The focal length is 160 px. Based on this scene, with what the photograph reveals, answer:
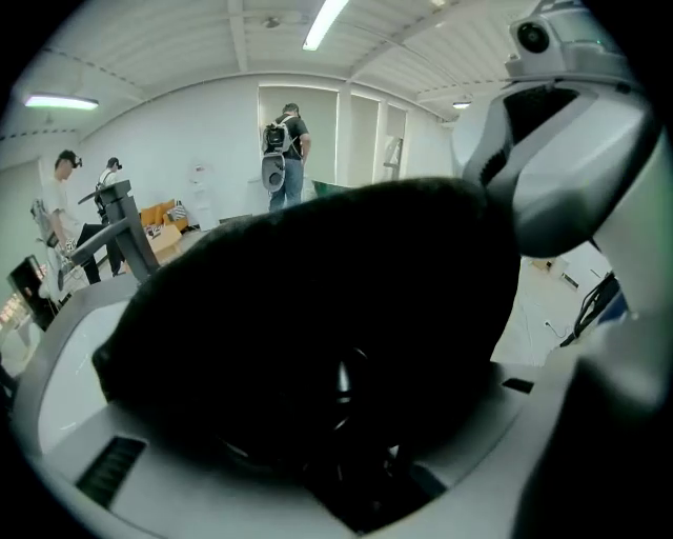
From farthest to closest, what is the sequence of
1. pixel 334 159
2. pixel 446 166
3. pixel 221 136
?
pixel 446 166
pixel 334 159
pixel 221 136

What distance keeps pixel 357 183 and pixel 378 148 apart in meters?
1.065

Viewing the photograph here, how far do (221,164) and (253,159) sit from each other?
618mm

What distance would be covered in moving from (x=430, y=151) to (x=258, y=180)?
4.806 m

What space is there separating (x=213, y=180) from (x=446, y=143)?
6452mm

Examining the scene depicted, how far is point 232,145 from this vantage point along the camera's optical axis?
2.169 m

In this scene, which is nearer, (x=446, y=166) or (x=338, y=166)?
(x=338, y=166)

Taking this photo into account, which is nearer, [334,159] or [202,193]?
[202,193]

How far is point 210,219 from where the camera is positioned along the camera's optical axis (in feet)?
8.124

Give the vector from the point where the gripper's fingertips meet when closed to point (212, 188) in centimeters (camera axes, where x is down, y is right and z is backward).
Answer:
(-152.3, -229.9, -228.8)

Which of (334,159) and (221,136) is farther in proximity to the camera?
(334,159)

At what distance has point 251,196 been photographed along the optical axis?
255.7 cm

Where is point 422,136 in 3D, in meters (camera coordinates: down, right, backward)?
(-3.639, 2.455, -3.353)

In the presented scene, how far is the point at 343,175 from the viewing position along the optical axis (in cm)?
342.8

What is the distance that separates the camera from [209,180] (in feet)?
7.516

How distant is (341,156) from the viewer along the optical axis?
317.1 cm

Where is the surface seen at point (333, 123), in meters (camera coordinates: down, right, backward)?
(-3.043, -0.006, -2.706)

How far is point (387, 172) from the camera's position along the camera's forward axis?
3824 mm

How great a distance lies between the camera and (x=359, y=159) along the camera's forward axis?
3356 mm

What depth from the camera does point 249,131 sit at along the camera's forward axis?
2.159 meters

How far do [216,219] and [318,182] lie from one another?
213.1cm

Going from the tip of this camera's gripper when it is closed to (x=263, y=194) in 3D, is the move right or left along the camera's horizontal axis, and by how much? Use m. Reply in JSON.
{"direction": "left", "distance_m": 1.287}

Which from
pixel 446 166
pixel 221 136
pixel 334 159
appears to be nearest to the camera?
pixel 221 136

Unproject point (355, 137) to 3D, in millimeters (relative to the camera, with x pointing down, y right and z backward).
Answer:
(-2958, 498, -3028)

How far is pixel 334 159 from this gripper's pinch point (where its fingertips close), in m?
3.913

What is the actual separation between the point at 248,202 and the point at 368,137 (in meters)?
3.108
